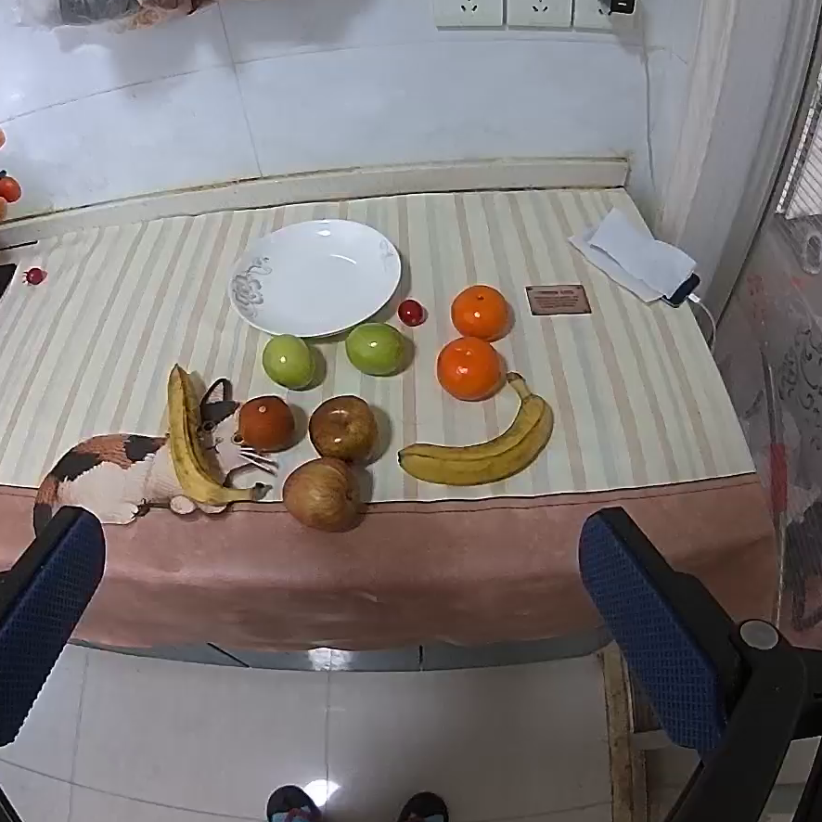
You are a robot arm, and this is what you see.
Q: Grasp planning: width of the white plate at column 316, row 276? Use a full sentence.
A: The breadth of the white plate at column 316, row 276 is about 0.212 meters.
Q: Work out which of the banana at column 512, row 452 and the white plate at column 316, row 276 is closer to the camera. Use a full sentence.
A: Between the banana at column 512, row 452 and the white plate at column 316, row 276, the lens is nearest to the banana.
Q: Give me the depth of the apple at column 373, row 347. Use a full sentence.
A: The apple at column 373, row 347 lies at roughly 0.589 meters from the camera.
Q: dist the banana at column 512, row 452 to the white plate at column 316, row 276? Use a full sentence.
A: A straight line from the banana at column 512, row 452 to the white plate at column 316, row 276 would be 0.346 meters long.
